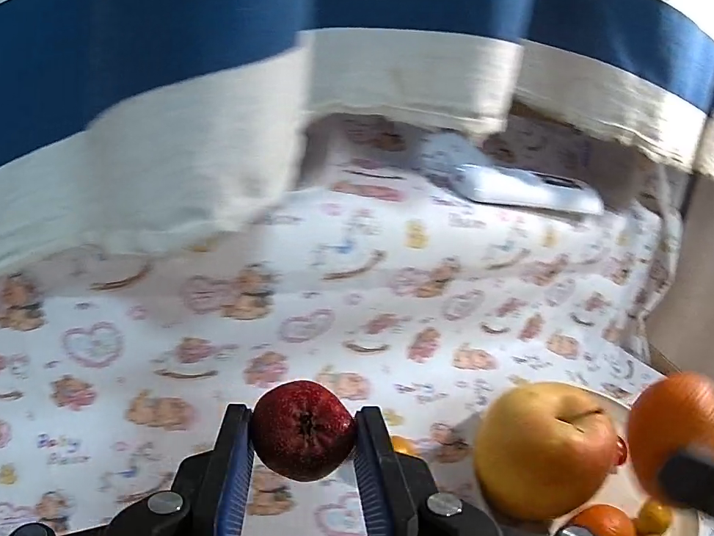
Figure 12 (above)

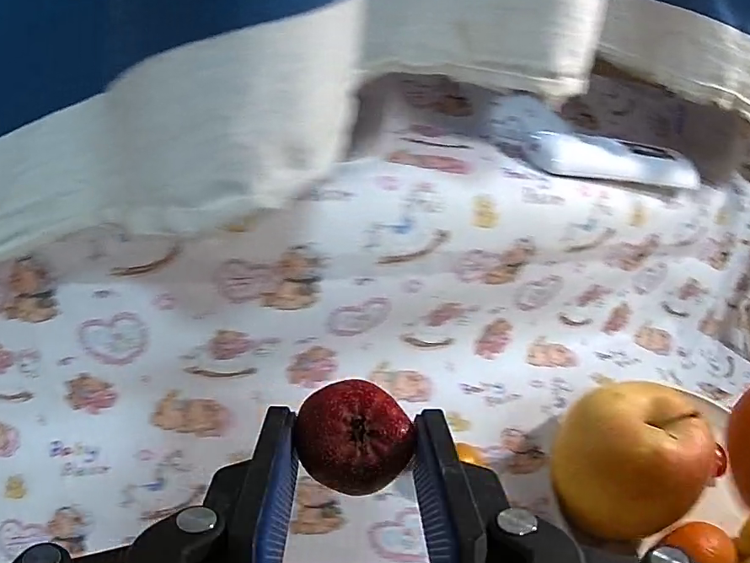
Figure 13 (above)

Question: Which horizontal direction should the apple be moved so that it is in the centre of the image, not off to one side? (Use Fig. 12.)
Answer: left

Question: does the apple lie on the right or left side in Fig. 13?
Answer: right

